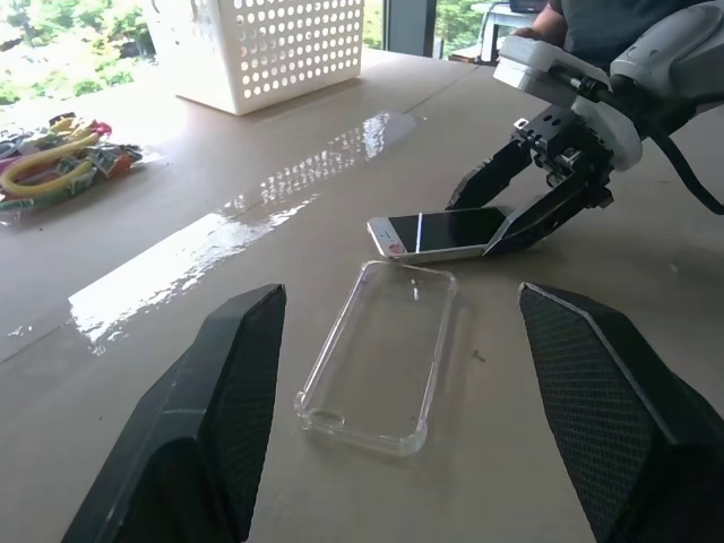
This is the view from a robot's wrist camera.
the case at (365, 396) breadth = 6.1 cm
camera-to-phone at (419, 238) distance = 29.8 cm
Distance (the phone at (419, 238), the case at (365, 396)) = 12.3 cm
